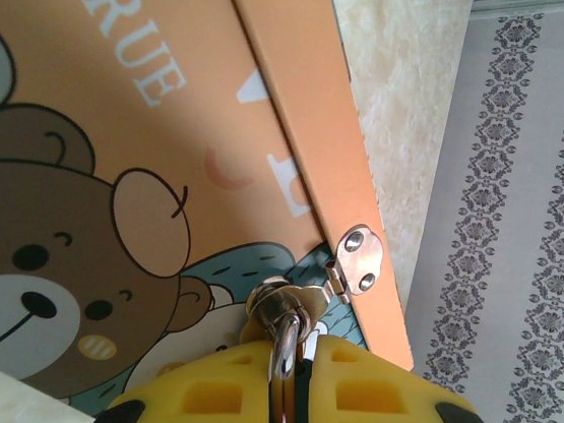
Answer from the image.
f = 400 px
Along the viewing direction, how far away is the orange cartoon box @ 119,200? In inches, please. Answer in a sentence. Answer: The orange cartoon box @ 119,200 sits about 2.5 inches away.
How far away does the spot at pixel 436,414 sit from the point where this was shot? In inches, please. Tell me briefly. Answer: 2.4 inches or so.
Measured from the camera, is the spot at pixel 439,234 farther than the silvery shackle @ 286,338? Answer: Yes
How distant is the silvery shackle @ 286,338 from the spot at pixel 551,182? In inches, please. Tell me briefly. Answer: Looks like 28.4 inches.
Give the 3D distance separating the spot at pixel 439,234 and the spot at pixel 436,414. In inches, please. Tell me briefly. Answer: Somewhere around 28.0 inches.
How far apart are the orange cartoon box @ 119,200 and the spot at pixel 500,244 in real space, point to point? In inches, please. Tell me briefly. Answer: About 28.5 inches apart.
